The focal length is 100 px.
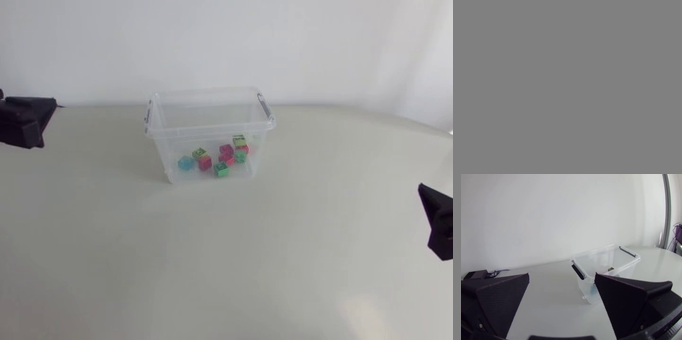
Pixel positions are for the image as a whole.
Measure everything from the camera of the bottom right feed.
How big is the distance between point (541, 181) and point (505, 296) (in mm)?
692

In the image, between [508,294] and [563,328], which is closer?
[508,294]

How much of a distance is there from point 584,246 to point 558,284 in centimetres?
36.8

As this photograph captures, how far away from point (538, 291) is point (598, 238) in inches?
22.73

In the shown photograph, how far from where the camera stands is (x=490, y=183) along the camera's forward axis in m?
0.412

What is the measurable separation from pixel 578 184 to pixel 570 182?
0.181 feet

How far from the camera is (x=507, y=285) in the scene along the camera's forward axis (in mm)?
61

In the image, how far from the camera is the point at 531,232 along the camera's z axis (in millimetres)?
649

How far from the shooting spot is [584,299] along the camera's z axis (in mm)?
456

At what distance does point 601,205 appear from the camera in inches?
26.60

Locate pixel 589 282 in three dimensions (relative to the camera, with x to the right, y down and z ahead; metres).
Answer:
(0.060, 0.085, 0.332)

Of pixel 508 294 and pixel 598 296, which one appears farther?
pixel 598 296

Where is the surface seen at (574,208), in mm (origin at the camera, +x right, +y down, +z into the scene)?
(22, -323, 645)

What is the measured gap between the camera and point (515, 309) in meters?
0.070

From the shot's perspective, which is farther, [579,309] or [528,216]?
[528,216]

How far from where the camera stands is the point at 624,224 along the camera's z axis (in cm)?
79.1

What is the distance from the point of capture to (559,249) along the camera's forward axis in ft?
2.468
